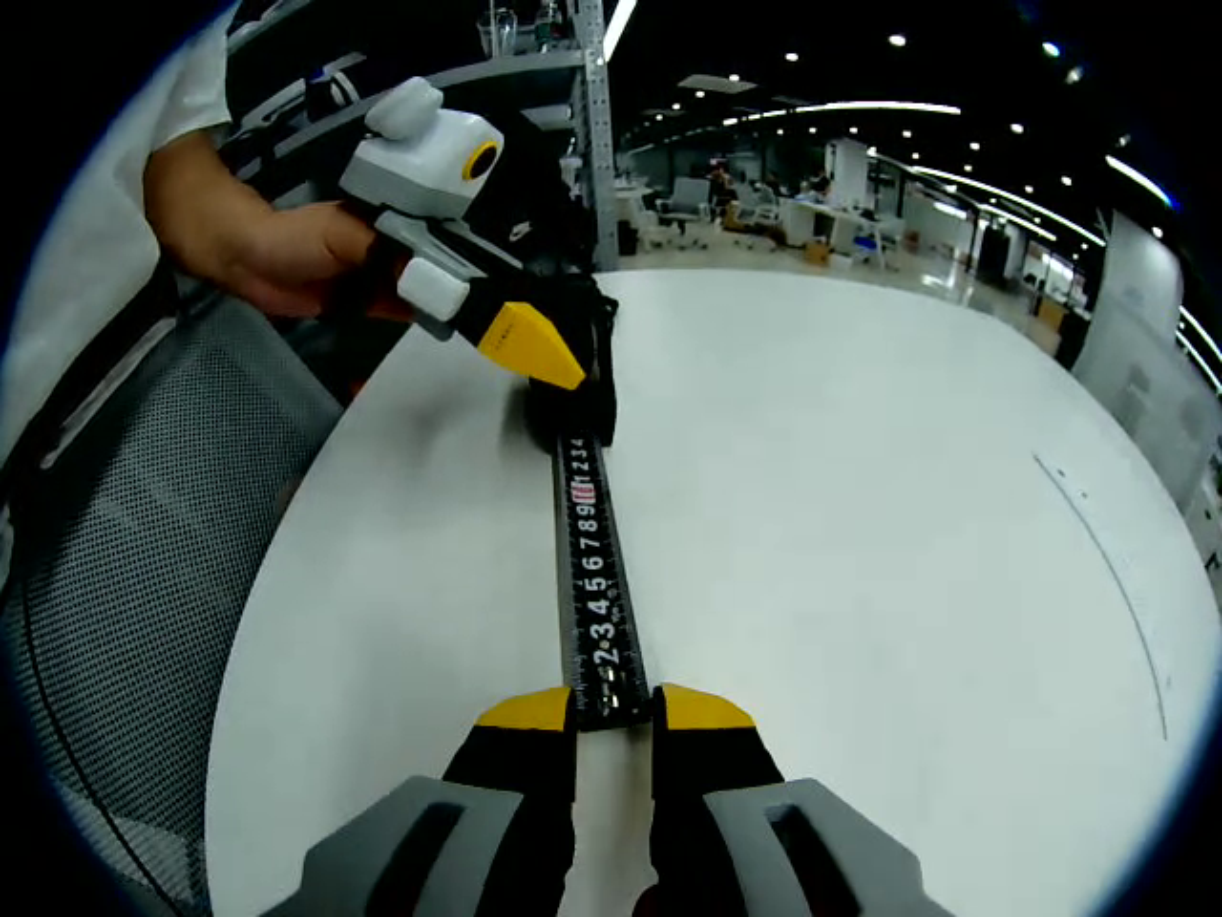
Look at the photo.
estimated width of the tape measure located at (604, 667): 2.5 centimetres.
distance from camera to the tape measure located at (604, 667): 11.5 centimetres.
